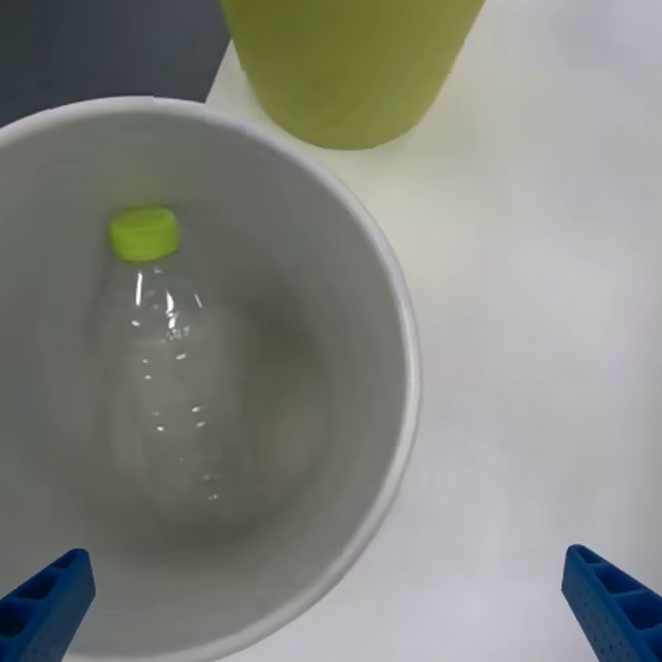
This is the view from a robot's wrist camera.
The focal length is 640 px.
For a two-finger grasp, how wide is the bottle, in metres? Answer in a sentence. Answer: The width of the bottle is 0.090 m.
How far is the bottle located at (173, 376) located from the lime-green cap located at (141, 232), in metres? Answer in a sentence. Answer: The bottle located at (173, 376) and the lime-green cap located at (141, 232) sit about 0.128 m from each other.
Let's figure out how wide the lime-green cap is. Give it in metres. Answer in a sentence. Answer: The real width of the lime-green cap is roughly 0.031 m.
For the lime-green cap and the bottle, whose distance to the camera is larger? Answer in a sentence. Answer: Measured from the camera, the farther of the lime-green cap and the bottle is the bottle.
